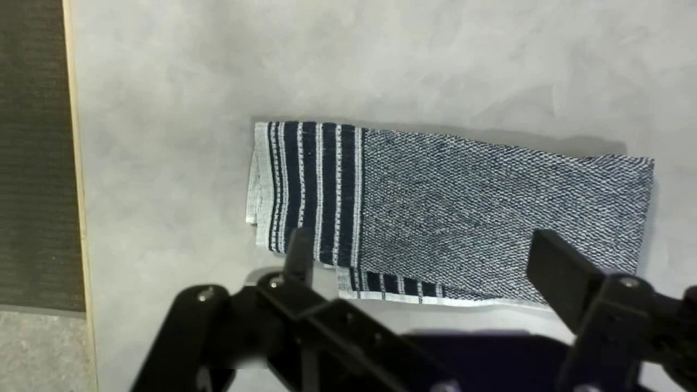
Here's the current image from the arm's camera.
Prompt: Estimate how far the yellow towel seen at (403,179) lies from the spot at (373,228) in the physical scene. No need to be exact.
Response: I can't spot any yellow towel.

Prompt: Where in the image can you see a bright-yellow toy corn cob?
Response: I can't see the bright-yellow toy corn cob here.

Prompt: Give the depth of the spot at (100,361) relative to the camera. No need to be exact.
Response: Approx. 51cm.

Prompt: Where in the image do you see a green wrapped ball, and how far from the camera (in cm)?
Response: I can't find the green wrapped ball in this picture.

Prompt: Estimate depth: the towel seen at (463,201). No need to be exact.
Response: Approx. 41cm.

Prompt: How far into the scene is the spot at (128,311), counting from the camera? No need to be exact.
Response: Approx. 49cm.

